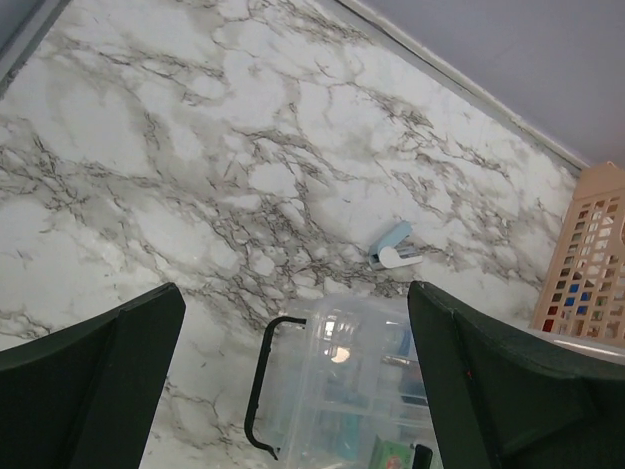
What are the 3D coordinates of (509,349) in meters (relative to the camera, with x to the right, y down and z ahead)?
(0.041, 0.024, 0.080)

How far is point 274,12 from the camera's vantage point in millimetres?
484

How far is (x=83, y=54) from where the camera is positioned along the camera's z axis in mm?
396

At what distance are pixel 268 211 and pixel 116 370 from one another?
1.129 feet

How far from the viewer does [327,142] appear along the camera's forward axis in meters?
0.478

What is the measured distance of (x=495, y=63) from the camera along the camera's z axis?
1.790 ft

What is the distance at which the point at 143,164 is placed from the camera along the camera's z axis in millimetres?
399

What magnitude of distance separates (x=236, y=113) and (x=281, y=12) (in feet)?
0.505

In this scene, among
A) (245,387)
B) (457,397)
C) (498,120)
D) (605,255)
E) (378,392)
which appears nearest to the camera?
(457,397)

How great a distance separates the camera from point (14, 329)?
13.26 inches

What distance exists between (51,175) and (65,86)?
0.092 metres

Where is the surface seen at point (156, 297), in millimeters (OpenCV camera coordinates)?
(-49, 20, 123)

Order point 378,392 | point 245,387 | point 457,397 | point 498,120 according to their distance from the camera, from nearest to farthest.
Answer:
1. point 457,397
2. point 378,392
3. point 245,387
4. point 498,120

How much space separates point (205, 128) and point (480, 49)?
0.388m

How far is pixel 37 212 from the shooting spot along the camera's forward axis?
0.358 meters

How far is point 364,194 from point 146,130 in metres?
0.255

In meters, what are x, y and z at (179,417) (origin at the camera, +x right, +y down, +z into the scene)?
(-0.127, 0.175, 0.370)

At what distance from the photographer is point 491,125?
582mm

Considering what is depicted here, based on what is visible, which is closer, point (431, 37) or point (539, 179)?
point (431, 37)

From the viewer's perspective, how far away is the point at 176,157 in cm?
41.1

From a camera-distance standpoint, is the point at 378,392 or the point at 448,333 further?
the point at 378,392

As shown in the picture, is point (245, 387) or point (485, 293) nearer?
point (245, 387)

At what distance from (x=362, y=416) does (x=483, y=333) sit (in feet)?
0.819
